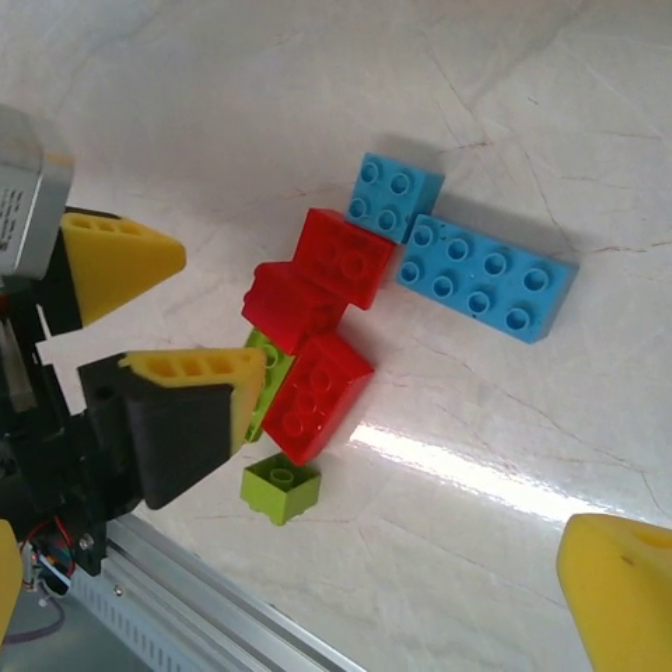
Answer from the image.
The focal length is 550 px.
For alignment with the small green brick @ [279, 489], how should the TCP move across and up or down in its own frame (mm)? left by 1, down by 126
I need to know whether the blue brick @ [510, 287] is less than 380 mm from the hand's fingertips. Yes.
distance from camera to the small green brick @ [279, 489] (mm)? 288
